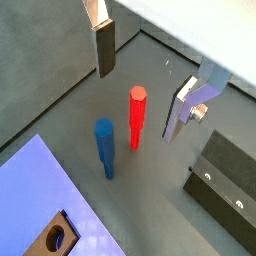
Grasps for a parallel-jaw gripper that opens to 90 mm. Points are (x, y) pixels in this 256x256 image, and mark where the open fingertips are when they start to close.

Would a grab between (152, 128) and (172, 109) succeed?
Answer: No

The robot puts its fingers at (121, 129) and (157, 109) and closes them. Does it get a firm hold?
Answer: Yes

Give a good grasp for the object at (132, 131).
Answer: [[122, 111], [152, 115]]

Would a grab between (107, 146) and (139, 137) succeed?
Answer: No

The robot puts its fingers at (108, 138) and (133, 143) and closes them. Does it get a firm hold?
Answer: No

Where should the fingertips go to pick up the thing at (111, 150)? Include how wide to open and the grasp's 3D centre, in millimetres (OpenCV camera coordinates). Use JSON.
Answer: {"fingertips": [[89, 150], [122, 141]], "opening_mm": 44, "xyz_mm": [-24, 16, 207]}

